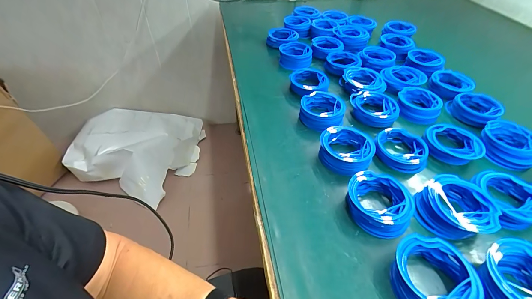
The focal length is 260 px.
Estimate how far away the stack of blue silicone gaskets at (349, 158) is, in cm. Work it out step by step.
Opposite edges: (318, 151), (375, 151)
Real span ≈ 11.1 cm
Apparent span = 375 - 318 = 57 px
Distance = focal length * real span / apparent span = 260 * 11.1 / 57 = 50.6 cm
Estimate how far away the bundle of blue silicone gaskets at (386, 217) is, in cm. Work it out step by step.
Opposite edges: (346, 204), (414, 204)
Real span ≈ 11.1 cm
Apparent span = 414 - 346 = 68 px
Distance = focal length * real span / apparent span = 260 * 11.1 / 68 = 42.4 cm
